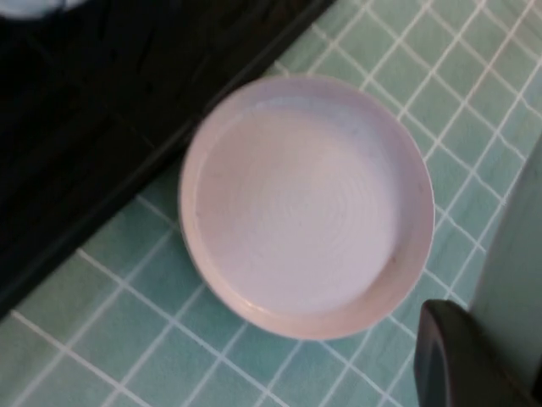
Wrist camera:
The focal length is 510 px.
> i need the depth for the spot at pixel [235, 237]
33.9 cm
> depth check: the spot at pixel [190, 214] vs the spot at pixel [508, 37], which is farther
the spot at pixel [508, 37]
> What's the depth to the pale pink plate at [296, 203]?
36.0 cm
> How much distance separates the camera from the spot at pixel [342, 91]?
37.3 cm
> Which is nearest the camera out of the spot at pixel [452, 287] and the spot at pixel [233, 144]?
the spot at pixel [233, 144]
